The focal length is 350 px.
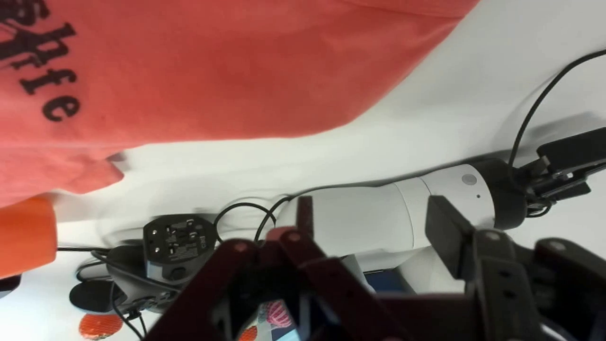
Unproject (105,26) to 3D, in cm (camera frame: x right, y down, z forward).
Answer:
(-7.8, -5.7, 13.7)

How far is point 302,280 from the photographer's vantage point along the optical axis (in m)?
0.100

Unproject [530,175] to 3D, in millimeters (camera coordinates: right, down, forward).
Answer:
(217, 4, 333)

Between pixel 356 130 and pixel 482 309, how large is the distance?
200 mm

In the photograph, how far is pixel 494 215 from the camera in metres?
0.340

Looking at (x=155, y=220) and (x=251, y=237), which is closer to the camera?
(x=155, y=220)

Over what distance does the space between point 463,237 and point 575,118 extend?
289 millimetres

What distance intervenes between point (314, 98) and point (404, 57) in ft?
0.185

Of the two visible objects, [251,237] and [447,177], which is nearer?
[447,177]

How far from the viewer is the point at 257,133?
18.8 cm

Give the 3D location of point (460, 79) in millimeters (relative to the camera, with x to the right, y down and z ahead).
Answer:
(110, -64, 243)

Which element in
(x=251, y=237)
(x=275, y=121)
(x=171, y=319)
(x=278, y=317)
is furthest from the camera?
(x=278, y=317)

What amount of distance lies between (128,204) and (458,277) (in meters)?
0.266

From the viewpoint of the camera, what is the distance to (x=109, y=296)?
40.9cm

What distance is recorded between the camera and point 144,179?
27.1 centimetres

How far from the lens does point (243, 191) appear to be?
0.320m

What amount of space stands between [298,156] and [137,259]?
0.659 feet

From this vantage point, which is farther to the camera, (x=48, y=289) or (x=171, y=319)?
(x=48, y=289)

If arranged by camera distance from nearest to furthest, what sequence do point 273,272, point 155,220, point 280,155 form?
point 273,272, point 280,155, point 155,220

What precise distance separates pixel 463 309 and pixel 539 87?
0.823ft

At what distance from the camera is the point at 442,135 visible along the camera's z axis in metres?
0.306

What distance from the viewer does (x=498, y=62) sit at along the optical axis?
23.6cm

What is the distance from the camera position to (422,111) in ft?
0.878
